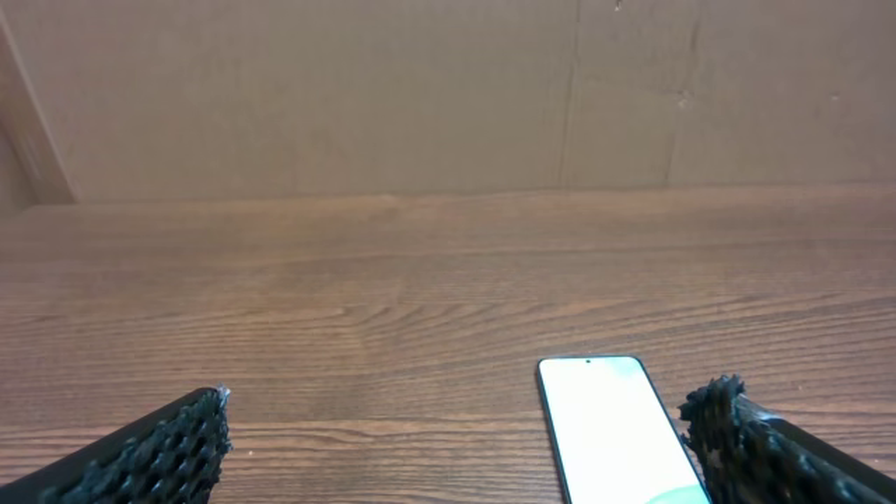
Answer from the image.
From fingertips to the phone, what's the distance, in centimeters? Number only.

20.9

